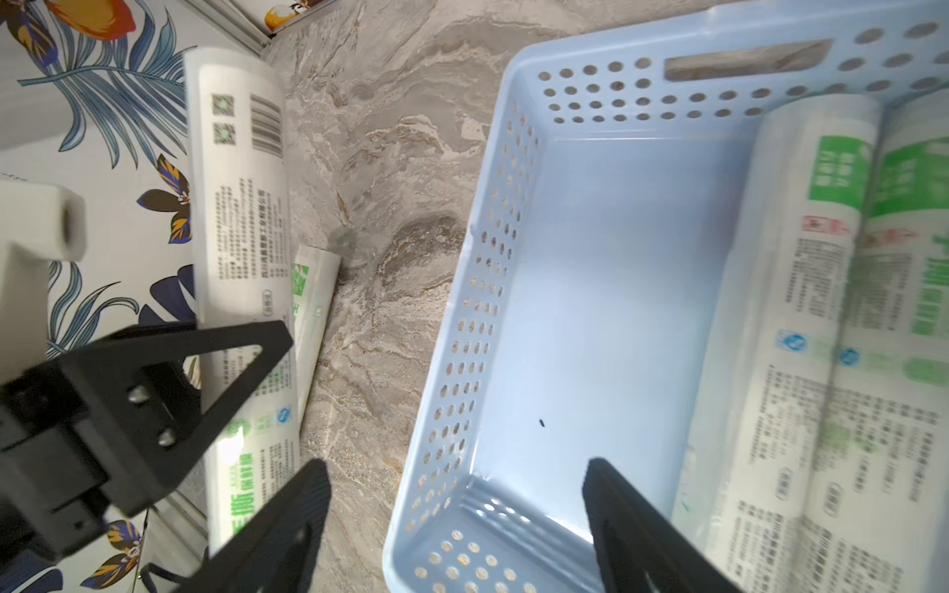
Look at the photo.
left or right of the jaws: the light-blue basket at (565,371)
Right.
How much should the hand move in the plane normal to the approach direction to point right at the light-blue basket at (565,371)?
It's 7.9 centimeters right and 7.8 centimeters down.
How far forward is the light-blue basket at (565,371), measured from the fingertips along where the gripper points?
Something like 14.0 centimeters.
